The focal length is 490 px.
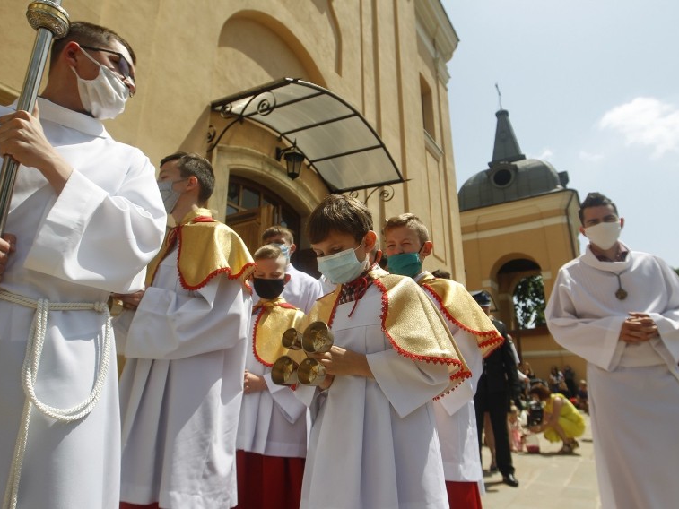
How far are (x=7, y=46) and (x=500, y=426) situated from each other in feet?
19.8

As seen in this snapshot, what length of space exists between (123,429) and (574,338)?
2935 mm

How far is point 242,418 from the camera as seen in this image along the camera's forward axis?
304cm

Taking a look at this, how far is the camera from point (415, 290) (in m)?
2.13

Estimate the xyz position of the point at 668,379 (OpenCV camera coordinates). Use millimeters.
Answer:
(2131, 810, 3148)

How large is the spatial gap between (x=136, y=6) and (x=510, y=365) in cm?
586

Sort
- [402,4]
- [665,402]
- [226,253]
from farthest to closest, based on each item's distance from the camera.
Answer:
[402,4]
[665,402]
[226,253]

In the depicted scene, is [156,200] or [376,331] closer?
[156,200]

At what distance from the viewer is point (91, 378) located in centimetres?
147

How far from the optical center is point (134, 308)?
258 centimetres

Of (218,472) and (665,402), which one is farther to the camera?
(665,402)

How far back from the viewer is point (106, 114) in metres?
1.85

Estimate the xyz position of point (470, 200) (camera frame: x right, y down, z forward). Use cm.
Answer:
(773, -320, 2888)

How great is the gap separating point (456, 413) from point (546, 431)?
600 centimetres

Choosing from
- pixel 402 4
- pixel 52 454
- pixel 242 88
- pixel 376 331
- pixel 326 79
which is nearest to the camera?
pixel 52 454

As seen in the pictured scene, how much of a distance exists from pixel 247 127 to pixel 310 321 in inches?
188

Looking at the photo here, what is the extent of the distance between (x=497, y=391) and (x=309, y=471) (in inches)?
176

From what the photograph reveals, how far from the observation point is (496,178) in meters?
28.5

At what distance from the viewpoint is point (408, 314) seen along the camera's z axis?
204 centimetres

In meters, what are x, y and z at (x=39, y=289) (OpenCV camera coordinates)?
(-0.88, 0.10, 1.46)

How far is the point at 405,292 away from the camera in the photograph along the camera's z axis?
2105 mm

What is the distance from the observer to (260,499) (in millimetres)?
2988

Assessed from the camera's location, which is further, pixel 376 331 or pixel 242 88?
pixel 242 88
